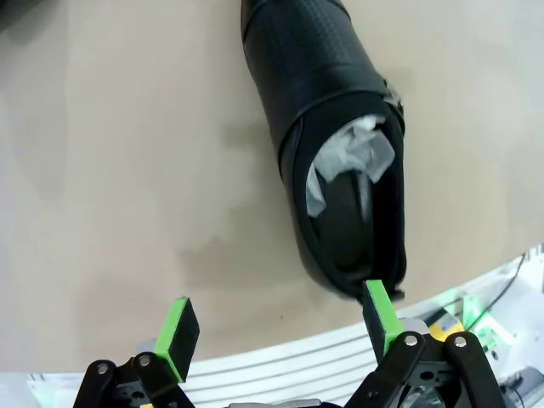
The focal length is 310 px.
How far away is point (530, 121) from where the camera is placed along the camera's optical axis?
26.3 centimetres

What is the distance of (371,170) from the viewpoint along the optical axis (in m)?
0.173

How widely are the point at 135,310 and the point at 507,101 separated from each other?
437 mm

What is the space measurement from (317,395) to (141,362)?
17.94 inches

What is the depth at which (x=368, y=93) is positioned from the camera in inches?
5.90

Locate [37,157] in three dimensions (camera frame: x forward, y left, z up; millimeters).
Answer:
(216, 211, 46)

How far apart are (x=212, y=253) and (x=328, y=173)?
0.124 m

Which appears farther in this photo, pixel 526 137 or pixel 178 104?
pixel 526 137

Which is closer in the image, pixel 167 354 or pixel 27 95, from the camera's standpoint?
pixel 167 354

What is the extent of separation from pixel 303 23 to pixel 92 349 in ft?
1.114

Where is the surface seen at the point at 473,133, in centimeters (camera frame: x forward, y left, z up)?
(25.6, -19.9, 7.5)

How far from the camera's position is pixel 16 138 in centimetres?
20.9

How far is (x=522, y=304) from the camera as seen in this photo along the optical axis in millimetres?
390

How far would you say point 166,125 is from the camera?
8.91 inches

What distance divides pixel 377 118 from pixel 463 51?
0.198 metres

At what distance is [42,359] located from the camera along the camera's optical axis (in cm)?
24.9

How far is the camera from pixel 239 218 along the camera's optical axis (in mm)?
246

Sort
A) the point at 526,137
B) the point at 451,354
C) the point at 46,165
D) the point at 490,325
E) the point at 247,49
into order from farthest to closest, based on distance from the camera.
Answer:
the point at 490,325, the point at 526,137, the point at 46,165, the point at 247,49, the point at 451,354

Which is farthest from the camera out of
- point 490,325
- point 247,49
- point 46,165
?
point 490,325

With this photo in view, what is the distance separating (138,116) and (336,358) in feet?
1.394

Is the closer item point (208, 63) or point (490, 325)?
point (208, 63)

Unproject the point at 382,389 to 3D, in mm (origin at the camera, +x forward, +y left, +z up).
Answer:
(71, -30, -50)

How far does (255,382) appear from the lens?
1.401 ft
